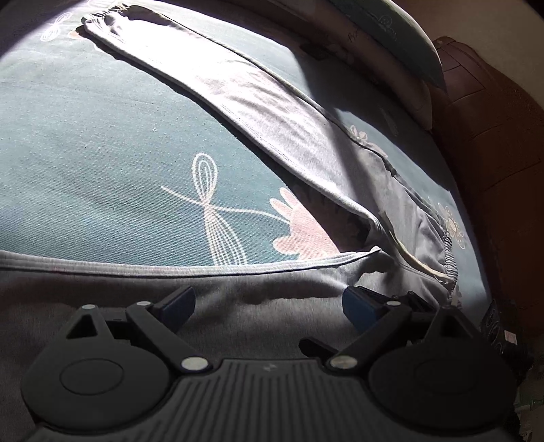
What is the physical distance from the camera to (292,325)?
0.219 metres

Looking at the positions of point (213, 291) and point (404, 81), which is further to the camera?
point (404, 81)

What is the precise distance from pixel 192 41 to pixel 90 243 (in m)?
0.379

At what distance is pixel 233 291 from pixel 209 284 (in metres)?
0.021

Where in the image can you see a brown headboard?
(493, 136)

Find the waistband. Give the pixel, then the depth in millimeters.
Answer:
(451,262), 436 millimeters

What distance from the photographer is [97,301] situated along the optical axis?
5.70 inches

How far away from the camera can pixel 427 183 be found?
2.038ft

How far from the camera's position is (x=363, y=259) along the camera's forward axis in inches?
11.39

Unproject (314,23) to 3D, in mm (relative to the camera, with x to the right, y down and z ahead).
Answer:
(149, -679, 625)

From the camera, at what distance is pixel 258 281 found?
21.5 cm

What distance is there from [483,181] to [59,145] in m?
1.249

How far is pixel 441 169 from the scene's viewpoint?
81.0 centimetres

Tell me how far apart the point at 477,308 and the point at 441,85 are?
0.862 m

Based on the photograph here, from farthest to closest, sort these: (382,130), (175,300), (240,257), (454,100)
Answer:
(454,100)
(382,130)
(240,257)
(175,300)

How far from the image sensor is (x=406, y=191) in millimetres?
471

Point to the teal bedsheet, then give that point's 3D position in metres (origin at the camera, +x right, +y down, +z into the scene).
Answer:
(102, 163), at (-0.149, -0.059, 0.186)

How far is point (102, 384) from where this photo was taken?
42mm

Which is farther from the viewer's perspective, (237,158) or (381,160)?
(381,160)

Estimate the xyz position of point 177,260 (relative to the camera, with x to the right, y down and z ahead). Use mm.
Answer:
(-73, 25, 193)
